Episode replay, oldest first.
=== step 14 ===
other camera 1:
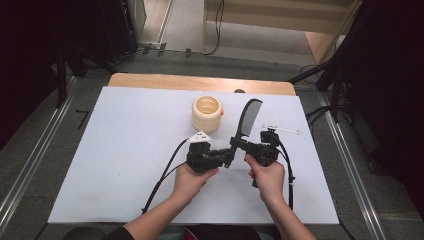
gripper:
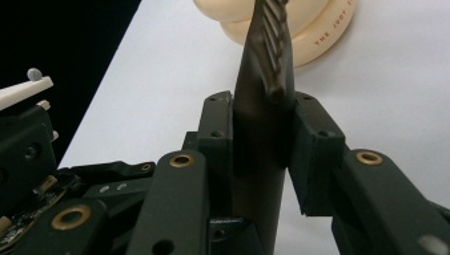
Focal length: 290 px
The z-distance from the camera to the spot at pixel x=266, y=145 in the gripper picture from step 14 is ninety-two millimetres.
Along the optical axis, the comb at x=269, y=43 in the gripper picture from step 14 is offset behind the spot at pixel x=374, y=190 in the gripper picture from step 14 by twenty-two millimetres.
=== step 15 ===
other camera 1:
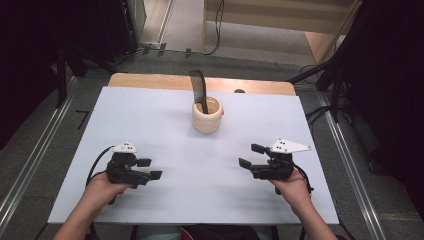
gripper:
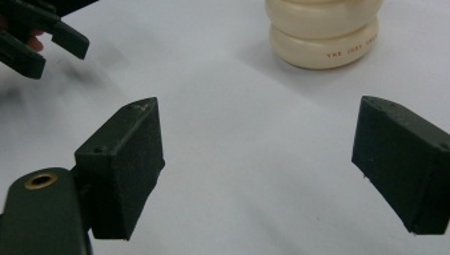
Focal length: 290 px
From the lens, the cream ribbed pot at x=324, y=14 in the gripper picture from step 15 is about two hundred twenty-one millimetres away.
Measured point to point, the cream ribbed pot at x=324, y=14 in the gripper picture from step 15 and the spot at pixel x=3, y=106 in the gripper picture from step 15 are three hundred sixty-six millimetres apart.
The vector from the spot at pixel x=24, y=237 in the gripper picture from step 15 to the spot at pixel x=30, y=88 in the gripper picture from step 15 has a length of three hundred seventy-seven millimetres.
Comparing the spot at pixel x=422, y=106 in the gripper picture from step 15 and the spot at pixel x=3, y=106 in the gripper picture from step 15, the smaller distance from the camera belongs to the spot at pixel x=422, y=106 in the gripper picture from step 15.
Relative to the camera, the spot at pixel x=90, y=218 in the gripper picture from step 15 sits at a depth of seventy-five millimetres.
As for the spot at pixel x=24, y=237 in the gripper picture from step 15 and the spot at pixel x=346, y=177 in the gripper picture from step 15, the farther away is the spot at pixel x=346, y=177 in the gripper picture from step 15.
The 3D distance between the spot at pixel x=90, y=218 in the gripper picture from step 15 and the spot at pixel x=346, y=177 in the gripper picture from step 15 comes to one hundred sixty-three millimetres.
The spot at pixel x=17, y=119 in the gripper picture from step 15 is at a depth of three hundred twenty-five millimetres.
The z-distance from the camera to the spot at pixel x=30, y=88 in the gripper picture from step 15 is three hundred sixty-four millimetres.
